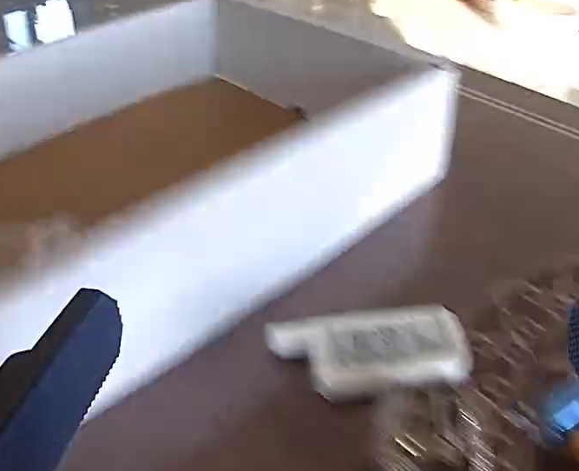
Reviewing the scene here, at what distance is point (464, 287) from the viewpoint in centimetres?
33.7

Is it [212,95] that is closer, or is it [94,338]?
[94,338]

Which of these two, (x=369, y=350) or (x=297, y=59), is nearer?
(x=369, y=350)

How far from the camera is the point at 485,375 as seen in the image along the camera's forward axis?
0.282 metres

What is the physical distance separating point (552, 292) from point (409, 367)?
0.411ft

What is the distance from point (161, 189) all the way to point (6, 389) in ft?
1.177

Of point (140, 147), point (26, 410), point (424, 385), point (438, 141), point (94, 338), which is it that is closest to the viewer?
point (26, 410)

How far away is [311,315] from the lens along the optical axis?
326 millimetres

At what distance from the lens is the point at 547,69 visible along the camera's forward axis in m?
1.927

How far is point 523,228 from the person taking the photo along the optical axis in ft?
1.244

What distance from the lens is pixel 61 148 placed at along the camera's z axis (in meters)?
0.478

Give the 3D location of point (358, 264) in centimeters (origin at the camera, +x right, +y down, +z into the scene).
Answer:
(4.6, 2.0, 36.0)

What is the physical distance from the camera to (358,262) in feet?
1.186

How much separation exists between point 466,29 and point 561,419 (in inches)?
94.06

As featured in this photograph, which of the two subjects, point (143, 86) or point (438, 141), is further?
point (143, 86)

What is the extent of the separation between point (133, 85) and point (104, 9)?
2.603 metres

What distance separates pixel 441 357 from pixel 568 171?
0.263 m

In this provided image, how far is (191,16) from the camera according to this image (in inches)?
21.23

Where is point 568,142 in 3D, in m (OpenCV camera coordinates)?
(0.275, -0.084, 0.472)

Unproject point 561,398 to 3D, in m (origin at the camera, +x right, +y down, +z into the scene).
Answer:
(0.140, 0.092, 0.249)

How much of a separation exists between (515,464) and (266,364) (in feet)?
0.476

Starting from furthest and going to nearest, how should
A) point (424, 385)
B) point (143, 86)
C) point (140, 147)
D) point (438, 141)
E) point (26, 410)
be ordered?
point (143, 86) > point (140, 147) > point (438, 141) > point (424, 385) > point (26, 410)

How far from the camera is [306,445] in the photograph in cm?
25.8
